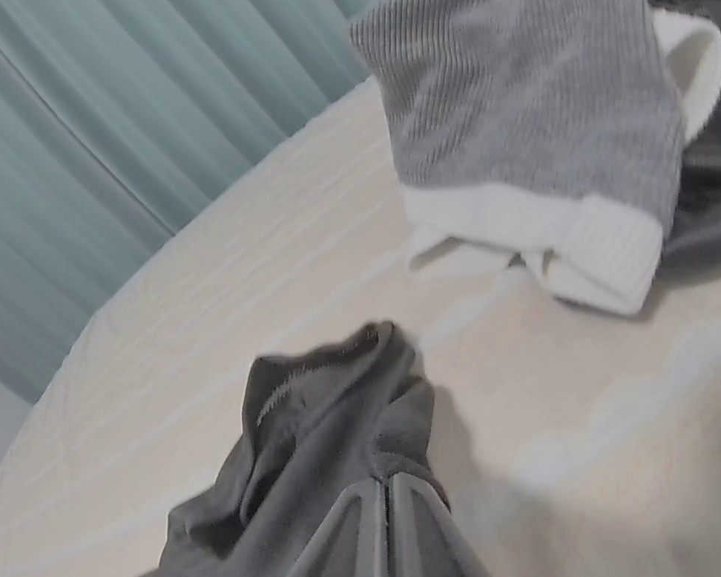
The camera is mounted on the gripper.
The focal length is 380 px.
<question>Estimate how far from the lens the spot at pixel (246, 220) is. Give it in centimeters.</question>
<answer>58.1 cm.</answer>
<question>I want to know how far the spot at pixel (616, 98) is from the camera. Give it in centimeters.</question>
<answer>10.4 cm.</answer>
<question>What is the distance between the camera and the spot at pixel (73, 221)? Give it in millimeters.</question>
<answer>1376 mm.</answer>
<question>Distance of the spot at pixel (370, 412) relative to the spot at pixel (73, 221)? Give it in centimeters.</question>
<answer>175.2 cm.</answer>
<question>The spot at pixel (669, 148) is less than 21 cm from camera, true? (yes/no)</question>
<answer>Yes.</answer>
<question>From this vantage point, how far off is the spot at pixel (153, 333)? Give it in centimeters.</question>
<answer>48.8 cm.</answer>
